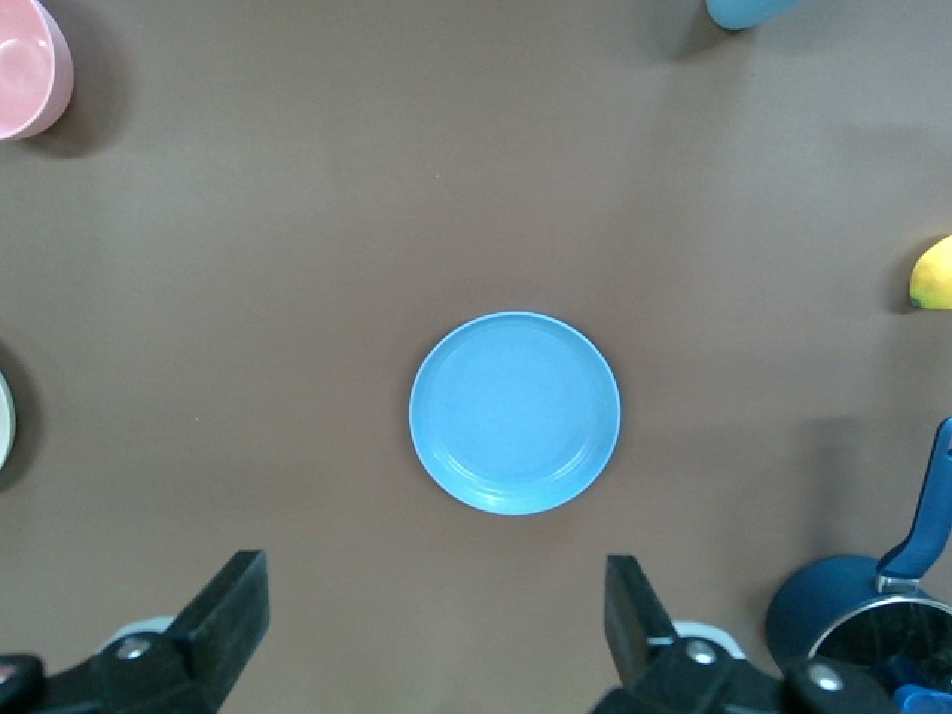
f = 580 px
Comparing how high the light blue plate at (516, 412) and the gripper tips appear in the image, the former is higher.
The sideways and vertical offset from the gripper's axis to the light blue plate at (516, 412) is 5.1 centimeters right and 3.8 centimeters down.
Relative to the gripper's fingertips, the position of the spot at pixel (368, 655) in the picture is lower.
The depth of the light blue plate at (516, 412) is 56.1 centimeters.
